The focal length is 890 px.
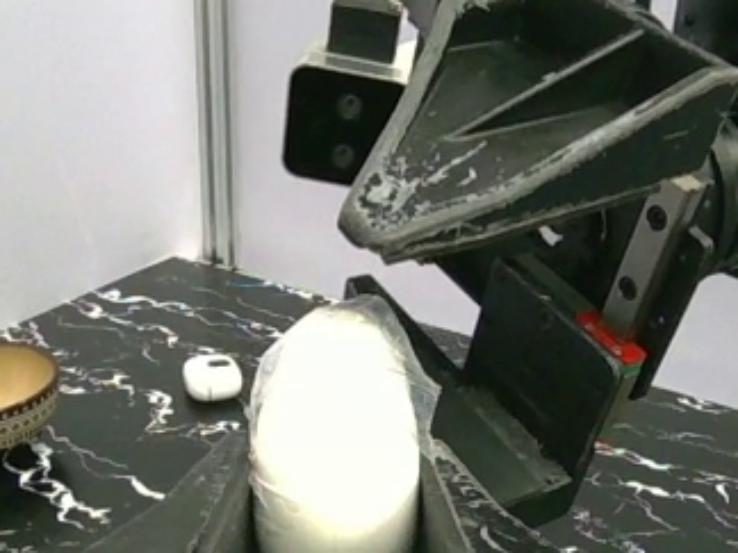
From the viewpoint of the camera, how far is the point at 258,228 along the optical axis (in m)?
1.024

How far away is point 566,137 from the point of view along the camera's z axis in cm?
17.5

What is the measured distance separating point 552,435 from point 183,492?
0.147 m

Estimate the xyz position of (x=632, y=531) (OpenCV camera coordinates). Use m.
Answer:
(0.173, 0.168, 0.577)

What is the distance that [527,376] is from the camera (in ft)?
0.795

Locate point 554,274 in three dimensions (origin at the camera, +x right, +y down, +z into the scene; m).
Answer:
(0.050, 0.000, 0.240)

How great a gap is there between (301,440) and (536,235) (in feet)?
0.466

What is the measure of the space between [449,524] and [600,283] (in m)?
0.142

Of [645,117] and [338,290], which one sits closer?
[645,117]

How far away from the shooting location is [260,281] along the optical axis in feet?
3.121

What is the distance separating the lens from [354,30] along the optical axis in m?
0.292

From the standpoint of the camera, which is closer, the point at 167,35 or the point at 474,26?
the point at 474,26

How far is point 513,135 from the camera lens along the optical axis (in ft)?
0.567

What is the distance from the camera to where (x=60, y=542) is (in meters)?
0.540

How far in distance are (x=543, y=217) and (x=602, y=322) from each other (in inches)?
2.83

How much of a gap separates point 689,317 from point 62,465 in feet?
1.818

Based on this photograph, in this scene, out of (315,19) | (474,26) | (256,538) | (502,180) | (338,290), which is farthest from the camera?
(338,290)

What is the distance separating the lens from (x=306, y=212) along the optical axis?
0.983 m

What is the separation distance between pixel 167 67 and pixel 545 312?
0.784 m

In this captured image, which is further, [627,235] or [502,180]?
[627,235]

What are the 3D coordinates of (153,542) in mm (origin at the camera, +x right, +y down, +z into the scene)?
(-23, 29, 94)

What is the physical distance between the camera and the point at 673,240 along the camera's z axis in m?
0.205

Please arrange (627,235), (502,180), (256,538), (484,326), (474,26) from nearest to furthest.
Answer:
(256,538), (502,180), (474,26), (627,235), (484,326)
